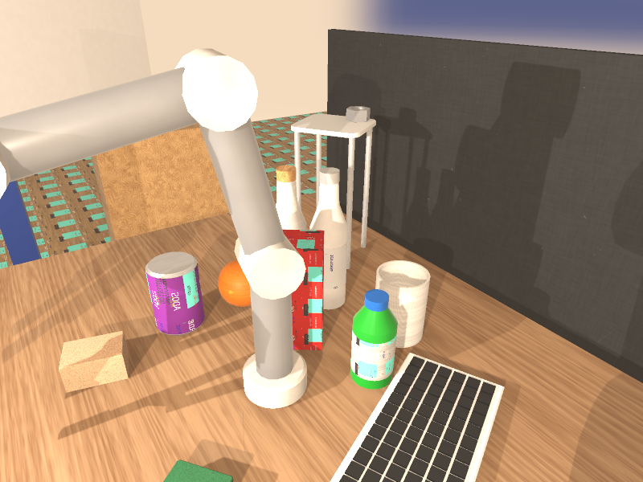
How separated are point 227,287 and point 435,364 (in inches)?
13.23

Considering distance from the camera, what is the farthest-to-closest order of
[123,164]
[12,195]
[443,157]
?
[123,164]
[12,195]
[443,157]

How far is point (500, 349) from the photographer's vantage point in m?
0.679

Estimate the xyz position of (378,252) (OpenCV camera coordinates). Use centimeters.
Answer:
(11.7, 2.4, 93.7)

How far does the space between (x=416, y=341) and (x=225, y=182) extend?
1.289 feet

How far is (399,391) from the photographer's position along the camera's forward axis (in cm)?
58.2

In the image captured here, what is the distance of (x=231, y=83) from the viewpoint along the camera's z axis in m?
0.390

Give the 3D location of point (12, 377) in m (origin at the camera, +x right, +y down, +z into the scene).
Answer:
(-0.419, 0.185, 0.624)

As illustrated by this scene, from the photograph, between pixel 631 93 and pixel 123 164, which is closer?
pixel 631 93

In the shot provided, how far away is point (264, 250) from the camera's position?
1.582ft

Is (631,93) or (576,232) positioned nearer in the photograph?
(631,93)

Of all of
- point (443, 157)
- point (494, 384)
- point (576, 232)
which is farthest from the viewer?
point (443, 157)

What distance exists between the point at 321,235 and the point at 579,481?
409mm

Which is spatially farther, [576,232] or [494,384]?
[576,232]

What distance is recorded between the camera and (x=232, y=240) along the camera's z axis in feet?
3.217

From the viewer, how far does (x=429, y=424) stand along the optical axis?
21.27 inches

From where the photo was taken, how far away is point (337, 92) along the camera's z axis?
3.656 feet

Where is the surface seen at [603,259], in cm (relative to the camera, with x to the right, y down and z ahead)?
(42.1, 2.8, 68.7)

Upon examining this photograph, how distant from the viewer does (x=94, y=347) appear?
61.5 centimetres

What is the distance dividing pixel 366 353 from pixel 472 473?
17.5cm

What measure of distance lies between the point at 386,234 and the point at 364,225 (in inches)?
7.27

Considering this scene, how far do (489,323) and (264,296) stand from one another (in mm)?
410

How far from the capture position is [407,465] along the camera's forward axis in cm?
48.9
